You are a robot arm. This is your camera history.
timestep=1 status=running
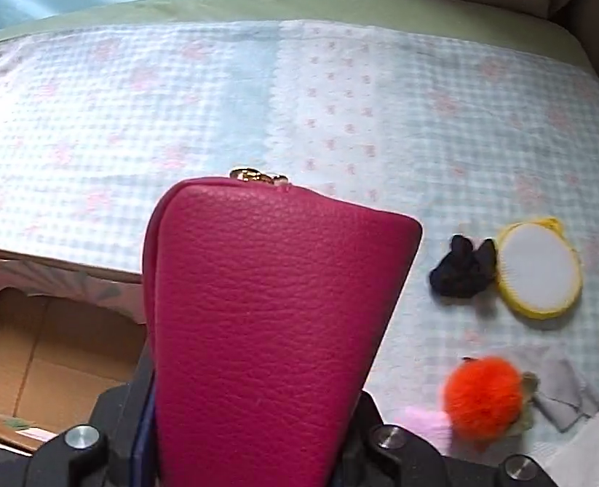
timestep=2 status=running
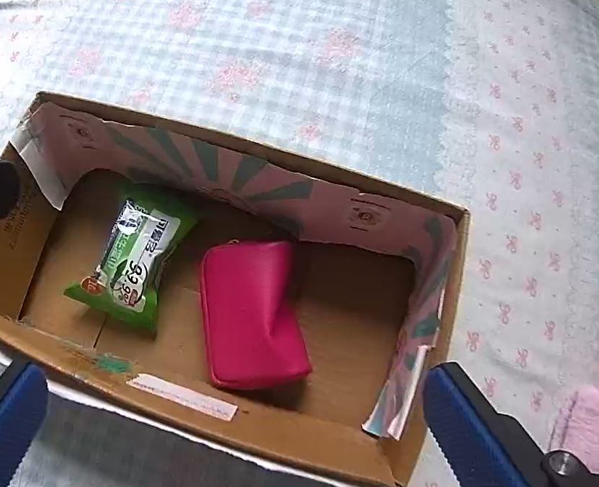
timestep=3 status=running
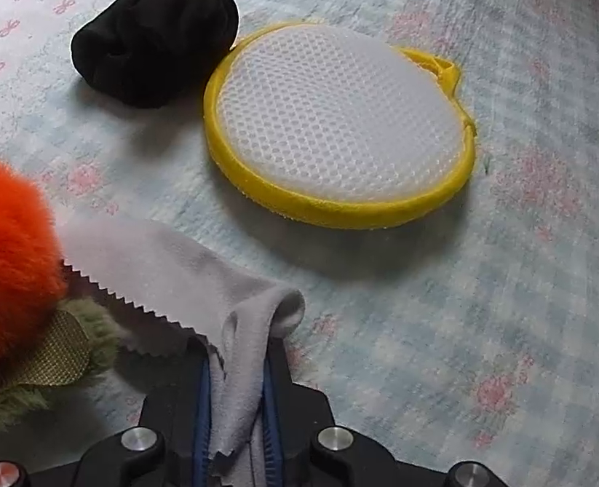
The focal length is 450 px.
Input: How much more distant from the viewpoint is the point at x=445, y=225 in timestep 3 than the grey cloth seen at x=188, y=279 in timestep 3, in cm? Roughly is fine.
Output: approximately 4 centimeters
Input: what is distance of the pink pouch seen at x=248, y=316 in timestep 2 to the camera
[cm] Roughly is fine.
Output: approximately 29 centimeters
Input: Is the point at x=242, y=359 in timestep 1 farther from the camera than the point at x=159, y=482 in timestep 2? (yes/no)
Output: no
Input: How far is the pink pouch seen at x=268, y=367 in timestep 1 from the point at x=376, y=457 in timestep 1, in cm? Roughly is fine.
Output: approximately 3 centimeters
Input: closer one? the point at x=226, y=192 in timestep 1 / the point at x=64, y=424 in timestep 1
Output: the point at x=226, y=192 in timestep 1
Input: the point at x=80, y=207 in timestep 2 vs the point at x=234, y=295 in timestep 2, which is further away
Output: the point at x=80, y=207 in timestep 2
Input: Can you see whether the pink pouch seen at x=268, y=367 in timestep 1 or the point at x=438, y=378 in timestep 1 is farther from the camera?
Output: the point at x=438, y=378 in timestep 1
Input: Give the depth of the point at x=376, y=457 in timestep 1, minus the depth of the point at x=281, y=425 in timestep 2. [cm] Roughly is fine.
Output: -18 centimeters
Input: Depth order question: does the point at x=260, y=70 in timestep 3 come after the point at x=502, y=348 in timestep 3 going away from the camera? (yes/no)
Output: yes
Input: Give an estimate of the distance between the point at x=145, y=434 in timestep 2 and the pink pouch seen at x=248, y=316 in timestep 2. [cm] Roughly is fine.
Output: approximately 13 centimeters
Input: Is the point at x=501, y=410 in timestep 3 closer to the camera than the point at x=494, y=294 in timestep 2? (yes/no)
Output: yes
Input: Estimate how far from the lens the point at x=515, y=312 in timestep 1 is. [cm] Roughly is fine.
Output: approximately 43 centimeters
